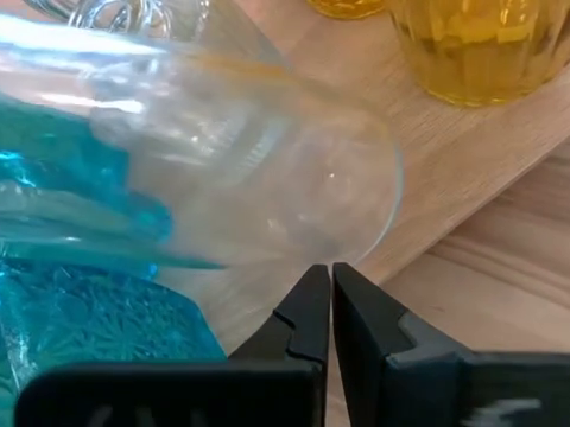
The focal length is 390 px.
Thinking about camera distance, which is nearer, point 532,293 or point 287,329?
point 287,329

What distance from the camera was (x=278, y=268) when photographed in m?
0.168

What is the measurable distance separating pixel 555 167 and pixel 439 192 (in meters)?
0.066

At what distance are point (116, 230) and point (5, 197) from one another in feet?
0.117

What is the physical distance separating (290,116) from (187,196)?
5.4 centimetres

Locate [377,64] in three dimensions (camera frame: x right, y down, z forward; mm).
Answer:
(39, -63, 164)

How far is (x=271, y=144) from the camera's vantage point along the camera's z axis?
160mm

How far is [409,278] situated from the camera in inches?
7.39

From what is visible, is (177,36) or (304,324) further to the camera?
(177,36)

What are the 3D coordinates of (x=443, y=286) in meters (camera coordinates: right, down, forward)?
(0.075, 0.034, 0.180)

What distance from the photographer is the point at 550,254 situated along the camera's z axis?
16.4cm

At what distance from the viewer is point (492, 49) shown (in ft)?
0.352

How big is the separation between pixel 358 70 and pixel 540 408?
154 mm

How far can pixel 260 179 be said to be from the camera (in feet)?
0.526

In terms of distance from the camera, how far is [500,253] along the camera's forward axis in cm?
17.2

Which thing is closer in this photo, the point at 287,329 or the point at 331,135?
the point at 287,329

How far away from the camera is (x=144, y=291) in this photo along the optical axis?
0.453ft
